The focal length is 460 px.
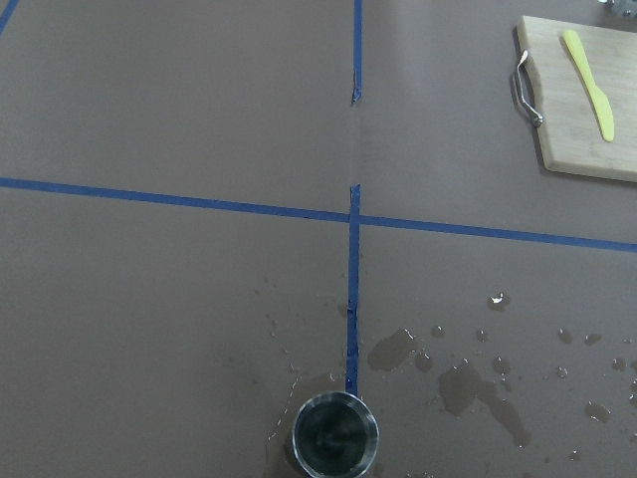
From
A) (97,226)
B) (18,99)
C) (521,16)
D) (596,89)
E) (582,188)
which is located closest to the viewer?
(97,226)

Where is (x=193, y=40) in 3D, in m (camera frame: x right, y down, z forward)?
(-0.145, -0.233, 0.535)

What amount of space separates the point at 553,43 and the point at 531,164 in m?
0.190

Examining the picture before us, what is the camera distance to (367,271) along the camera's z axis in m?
0.429

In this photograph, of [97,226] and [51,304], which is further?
[97,226]

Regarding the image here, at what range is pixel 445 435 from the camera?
371 mm

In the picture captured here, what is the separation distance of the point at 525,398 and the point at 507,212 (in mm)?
185

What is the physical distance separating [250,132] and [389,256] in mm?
194

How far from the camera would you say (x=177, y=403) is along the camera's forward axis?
0.359m

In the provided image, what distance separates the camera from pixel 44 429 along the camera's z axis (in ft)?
1.117

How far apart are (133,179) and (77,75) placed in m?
0.151

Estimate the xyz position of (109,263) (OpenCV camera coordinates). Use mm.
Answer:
(-182, 19, 404)

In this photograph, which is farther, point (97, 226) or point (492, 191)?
point (492, 191)

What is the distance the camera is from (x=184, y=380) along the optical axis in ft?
1.206

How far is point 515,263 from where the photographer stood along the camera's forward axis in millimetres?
452

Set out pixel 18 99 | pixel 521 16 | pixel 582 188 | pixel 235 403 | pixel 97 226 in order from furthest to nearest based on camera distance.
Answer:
pixel 521 16, pixel 582 188, pixel 18 99, pixel 97 226, pixel 235 403

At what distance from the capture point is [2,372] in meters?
0.355

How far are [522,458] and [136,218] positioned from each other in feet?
1.273

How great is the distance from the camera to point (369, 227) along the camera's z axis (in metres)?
0.451

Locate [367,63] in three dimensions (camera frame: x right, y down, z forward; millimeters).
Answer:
(58, -213, 552)

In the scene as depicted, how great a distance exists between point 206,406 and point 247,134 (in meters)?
0.270

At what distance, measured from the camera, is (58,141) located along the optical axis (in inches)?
17.83

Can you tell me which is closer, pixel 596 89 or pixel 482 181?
pixel 482 181
